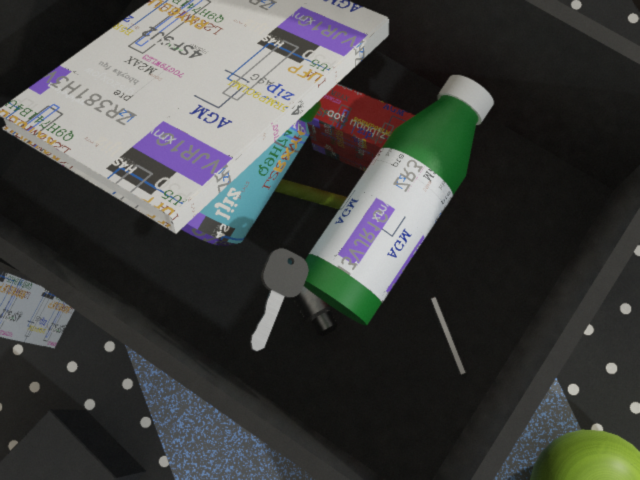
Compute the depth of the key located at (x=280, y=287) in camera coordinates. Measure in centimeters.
45.3 cm

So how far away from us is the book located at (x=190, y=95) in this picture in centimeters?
43.8 cm

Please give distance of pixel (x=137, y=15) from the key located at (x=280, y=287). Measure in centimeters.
17.5 cm

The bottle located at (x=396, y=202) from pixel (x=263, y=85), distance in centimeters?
9.5 cm

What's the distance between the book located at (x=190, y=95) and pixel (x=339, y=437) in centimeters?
24.7 cm

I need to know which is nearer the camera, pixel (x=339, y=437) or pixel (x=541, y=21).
pixel (x=541, y=21)

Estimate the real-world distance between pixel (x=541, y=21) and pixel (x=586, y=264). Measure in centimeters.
13.2 cm

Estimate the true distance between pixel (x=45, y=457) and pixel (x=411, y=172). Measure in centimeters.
27.1 cm

